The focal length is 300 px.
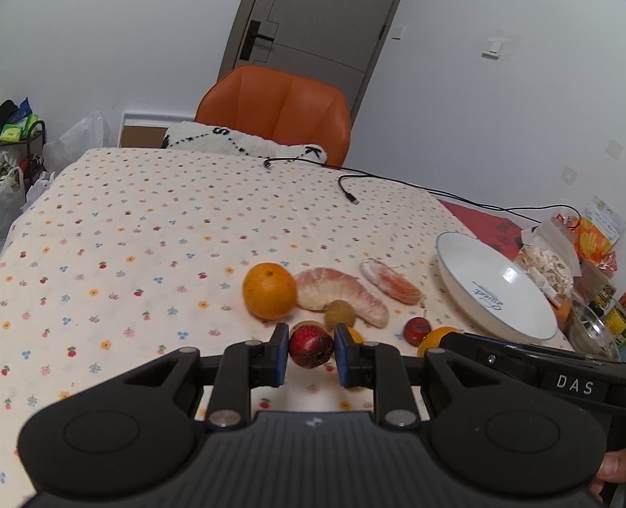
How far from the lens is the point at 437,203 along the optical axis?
2.049 ft

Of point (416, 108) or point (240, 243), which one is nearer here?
point (240, 243)

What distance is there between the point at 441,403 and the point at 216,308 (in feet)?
0.588

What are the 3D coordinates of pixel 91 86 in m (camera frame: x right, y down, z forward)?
(-1.160, -0.887, 1.066)

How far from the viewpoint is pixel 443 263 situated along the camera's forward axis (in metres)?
0.305

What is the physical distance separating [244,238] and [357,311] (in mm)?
133

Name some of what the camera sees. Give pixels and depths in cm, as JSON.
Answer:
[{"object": "small dark-red fruit", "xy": [311, 347], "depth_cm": 13.1}, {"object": "table", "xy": [135, 240], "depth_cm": 24.0}]

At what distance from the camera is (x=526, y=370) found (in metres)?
0.109

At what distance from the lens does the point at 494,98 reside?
2.959ft

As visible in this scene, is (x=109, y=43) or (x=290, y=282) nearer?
(x=290, y=282)

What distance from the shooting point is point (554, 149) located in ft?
2.331

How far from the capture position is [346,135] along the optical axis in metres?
0.831

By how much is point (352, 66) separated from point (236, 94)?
107.4 centimetres

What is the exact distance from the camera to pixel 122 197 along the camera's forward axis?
28.9 cm

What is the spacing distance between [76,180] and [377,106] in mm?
1629

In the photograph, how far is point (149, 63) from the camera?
114.3 cm

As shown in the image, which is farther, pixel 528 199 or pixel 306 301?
pixel 528 199

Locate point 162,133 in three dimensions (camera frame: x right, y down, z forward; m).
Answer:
(-0.776, -0.626, 1.320)
